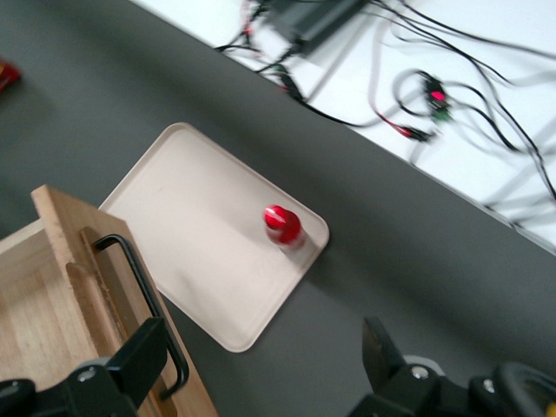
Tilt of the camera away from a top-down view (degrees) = 15
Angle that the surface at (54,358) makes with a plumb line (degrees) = 85
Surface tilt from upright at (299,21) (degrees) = 88
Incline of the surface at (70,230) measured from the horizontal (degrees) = 89
